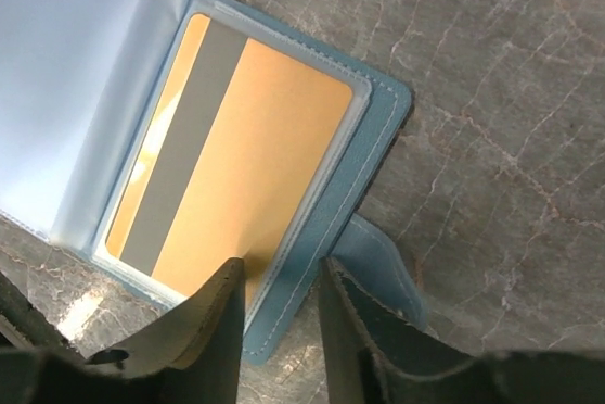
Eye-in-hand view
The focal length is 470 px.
**Question:** In the camera view, does sliding the wallet away from the gold-brown card near column 252, row 108 mean moving it right or left?
1) right 2) left
**Answer:** 2

**Question:** If the camera image were accidentally flipped horizontally once, which side of the gripper would the wallet be on, left or right?
1) right 2) left
**Answer:** 1

